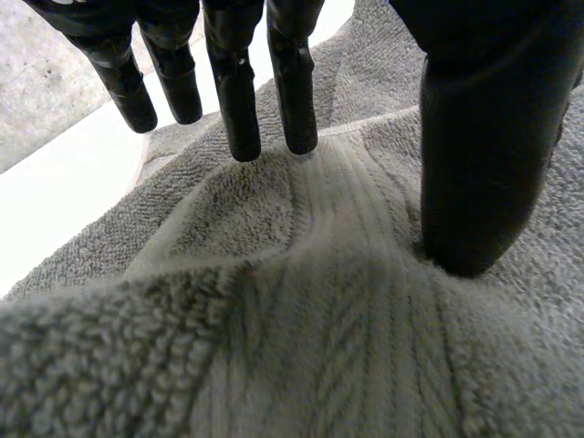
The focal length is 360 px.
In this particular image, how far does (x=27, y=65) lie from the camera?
1.662 feet

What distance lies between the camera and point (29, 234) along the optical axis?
318 mm

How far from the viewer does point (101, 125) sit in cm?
50.6

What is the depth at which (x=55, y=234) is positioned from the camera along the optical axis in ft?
0.990

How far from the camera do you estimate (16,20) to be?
49.2 cm

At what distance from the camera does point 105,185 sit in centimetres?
34.2

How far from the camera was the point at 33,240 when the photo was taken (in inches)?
12.10
